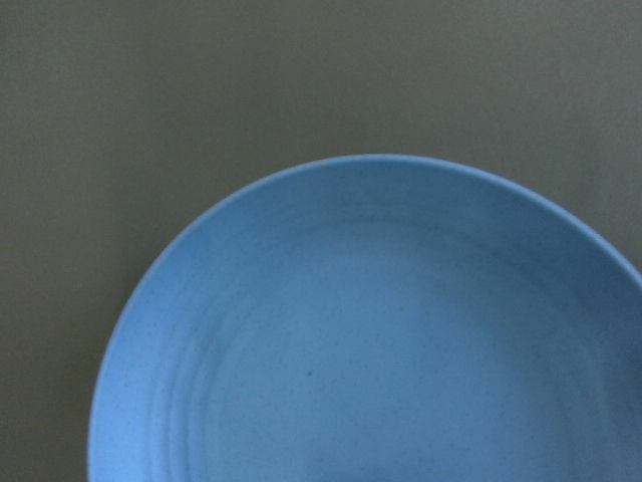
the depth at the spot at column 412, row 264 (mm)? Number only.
187

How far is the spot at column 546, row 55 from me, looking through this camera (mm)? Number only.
186

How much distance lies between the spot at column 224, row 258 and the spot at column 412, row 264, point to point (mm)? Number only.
77

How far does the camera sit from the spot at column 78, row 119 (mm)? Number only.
237

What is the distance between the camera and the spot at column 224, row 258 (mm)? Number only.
189

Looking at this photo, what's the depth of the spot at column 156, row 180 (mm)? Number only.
223

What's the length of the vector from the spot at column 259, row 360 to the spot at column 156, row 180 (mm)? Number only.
99

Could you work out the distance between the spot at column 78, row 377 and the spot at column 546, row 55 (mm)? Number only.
254

